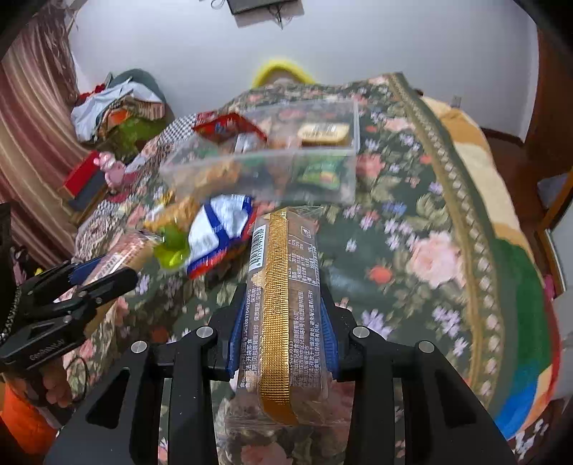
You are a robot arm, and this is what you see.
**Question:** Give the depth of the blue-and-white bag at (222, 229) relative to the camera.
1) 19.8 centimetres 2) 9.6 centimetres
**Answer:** 1) 19.8 centimetres

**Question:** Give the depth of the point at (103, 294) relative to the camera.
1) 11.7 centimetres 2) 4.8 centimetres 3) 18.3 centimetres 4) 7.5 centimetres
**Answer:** 1) 11.7 centimetres

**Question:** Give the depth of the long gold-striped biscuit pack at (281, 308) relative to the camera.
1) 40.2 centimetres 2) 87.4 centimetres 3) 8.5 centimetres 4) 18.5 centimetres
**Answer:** 3) 8.5 centimetres

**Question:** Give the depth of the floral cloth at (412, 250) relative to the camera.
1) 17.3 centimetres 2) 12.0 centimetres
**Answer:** 1) 17.3 centimetres

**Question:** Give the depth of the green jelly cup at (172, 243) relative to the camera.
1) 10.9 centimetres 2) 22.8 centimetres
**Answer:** 2) 22.8 centimetres

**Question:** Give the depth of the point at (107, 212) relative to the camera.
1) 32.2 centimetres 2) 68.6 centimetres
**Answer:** 2) 68.6 centimetres

